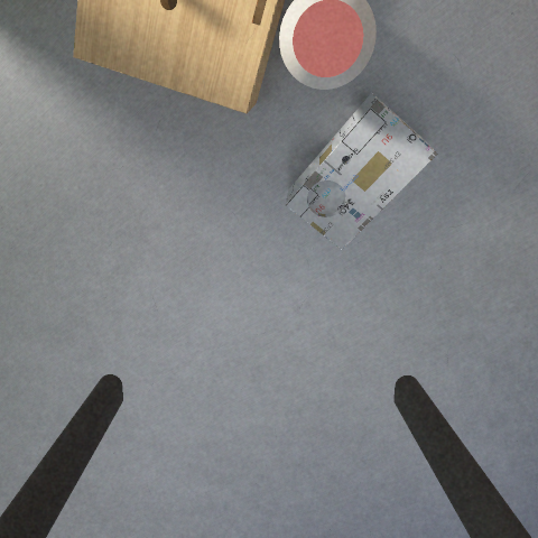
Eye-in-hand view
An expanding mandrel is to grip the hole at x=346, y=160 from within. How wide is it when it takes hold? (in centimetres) 0.5 cm
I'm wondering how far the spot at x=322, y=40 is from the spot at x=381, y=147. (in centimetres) 9.4 cm
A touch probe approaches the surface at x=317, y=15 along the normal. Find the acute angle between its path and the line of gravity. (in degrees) 0 deg
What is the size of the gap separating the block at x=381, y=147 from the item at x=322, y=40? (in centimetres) 2.1 cm
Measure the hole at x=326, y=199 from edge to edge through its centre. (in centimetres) 2.5 cm
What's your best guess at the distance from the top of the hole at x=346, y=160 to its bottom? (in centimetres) 0.6 cm
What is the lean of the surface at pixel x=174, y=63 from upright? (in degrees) 90 deg
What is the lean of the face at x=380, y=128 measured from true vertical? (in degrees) 90 deg
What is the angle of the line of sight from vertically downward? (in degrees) 28 deg
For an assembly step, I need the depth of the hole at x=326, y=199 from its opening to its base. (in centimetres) 0.5 cm
